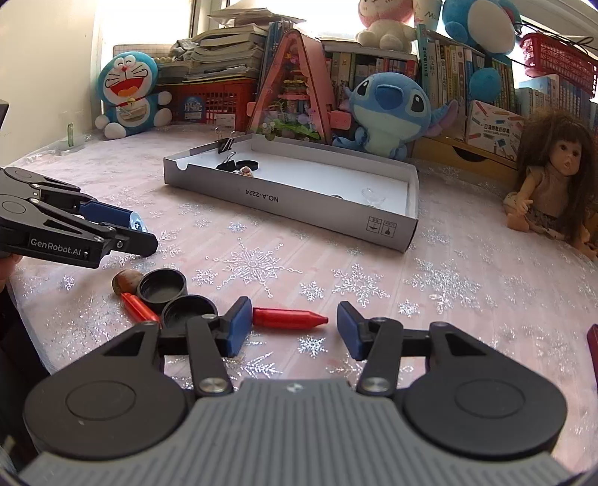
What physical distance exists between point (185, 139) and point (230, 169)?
0.27 meters

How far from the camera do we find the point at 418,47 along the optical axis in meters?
0.45

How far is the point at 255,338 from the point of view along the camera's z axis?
0.499ft

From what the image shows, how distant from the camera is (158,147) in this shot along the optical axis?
1.611ft

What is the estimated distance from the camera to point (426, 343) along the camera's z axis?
0.08m

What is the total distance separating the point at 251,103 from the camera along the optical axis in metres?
0.54

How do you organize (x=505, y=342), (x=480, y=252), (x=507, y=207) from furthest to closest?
(x=507, y=207), (x=480, y=252), (x=505, y=342)

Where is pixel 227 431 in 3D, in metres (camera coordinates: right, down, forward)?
(-0.013, 0.036, 0.042)

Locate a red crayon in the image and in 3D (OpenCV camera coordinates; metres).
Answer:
(289, 318), at (-0.004, 0.045, 0.154)

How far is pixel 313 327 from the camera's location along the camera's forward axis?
0.542 ft

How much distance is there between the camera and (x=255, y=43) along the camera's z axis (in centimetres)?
53.2

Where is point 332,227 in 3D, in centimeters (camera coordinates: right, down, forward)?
(3.4, -1.1, 26.3)

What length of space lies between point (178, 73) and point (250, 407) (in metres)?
0.80

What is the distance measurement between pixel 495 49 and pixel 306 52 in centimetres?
44.0

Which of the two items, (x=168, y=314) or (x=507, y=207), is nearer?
(x=168, y=314)

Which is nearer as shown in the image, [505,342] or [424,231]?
[505,342]

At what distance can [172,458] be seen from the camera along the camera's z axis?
3.3cm

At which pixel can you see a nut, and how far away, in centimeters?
(125, 282), 15.7 centimeters

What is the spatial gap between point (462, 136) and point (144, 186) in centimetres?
56.8
